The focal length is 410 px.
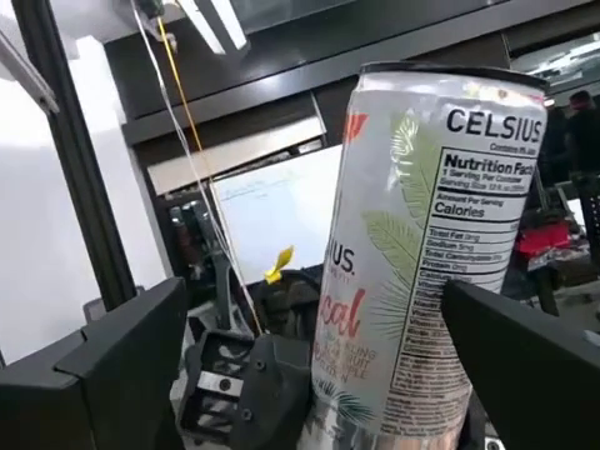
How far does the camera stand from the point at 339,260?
0.406 feet

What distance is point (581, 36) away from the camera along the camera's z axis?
10.367 ft

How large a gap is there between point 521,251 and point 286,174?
1.67 meters

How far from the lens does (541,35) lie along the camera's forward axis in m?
3.16

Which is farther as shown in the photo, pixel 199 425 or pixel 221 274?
pixel 221 274

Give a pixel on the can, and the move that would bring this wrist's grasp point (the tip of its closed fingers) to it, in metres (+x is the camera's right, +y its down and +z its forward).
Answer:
(423, 250), offset (0.026, -0.011, 0.001)

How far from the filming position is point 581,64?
317.6cm

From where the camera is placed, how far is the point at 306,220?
123.53 inches

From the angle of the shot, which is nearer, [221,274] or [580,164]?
[221,274]

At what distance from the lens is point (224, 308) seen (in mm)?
2896

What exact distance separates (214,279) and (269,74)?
172.7 cm

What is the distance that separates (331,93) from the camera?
10.686 feet

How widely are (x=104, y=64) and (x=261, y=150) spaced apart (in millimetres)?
1510

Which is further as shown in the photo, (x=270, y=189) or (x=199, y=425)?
(x=270, y=189)

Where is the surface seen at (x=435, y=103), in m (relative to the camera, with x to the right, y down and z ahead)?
(0.034, -0.031, 0.104)

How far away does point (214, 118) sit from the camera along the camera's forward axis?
10.784ft

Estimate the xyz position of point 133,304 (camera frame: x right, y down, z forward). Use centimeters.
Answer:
(-3.5, 1.7, 8.5)

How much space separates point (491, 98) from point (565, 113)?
3835 mm
